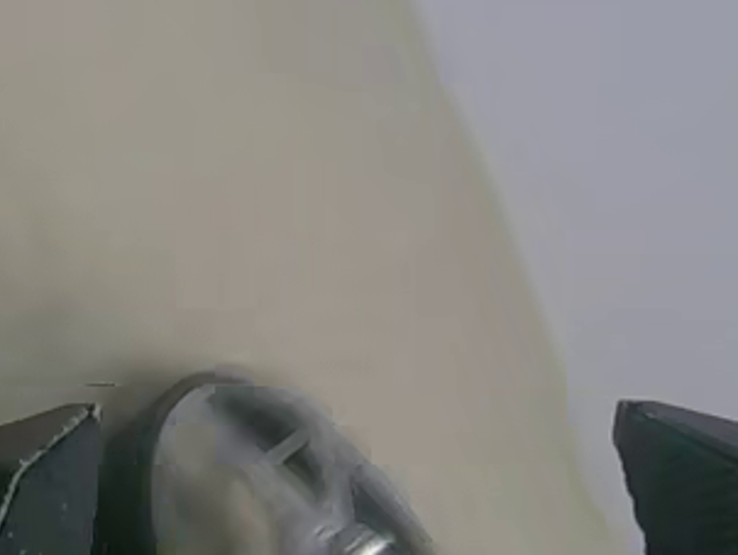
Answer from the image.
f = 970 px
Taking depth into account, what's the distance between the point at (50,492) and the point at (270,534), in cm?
about 9.0 cm

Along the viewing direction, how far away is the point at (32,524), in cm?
about 7.3 cm

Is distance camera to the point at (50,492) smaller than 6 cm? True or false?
false

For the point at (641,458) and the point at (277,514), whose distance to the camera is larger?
the point at (277,514)

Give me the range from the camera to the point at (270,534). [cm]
about 16.3 cm

